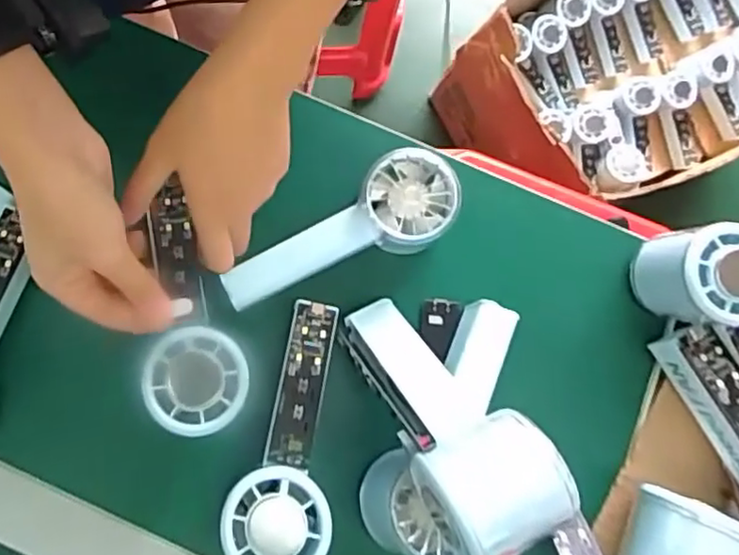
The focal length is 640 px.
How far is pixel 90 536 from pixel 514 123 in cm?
79.6

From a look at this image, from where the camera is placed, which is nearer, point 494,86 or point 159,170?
point 159,170

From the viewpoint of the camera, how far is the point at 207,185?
34.1 centimetres

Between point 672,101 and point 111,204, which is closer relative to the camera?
point 111,204

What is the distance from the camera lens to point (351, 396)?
42.5 centimetres

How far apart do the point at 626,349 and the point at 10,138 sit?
39.5cm

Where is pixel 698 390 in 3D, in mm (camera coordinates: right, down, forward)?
(191, 65, 431)

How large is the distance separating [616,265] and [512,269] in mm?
68

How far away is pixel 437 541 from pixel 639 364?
187mm

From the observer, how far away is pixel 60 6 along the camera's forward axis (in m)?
0.298

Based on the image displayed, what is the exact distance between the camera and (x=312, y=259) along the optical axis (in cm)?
38.9

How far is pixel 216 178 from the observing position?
0.335m

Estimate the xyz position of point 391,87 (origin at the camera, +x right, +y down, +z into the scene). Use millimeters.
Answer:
(36, -370, 1237)

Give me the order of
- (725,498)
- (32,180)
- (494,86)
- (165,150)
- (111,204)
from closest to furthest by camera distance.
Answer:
1. (32,180)
2. (111,204)
3. (165,150)
4. (725,498)
5. (494,86)

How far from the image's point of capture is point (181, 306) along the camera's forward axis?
1.177 feet

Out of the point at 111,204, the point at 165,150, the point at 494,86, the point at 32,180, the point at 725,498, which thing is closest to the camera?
the point at 32,180

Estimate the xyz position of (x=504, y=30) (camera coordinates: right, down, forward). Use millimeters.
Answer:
(186, -356, 935)

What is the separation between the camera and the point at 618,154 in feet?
3.365

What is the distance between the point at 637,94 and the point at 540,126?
191mm

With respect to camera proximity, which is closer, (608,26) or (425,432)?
(425,432)

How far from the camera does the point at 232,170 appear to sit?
33.0cm

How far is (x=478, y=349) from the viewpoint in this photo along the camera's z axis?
40.0 cm

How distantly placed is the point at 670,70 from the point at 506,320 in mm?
833
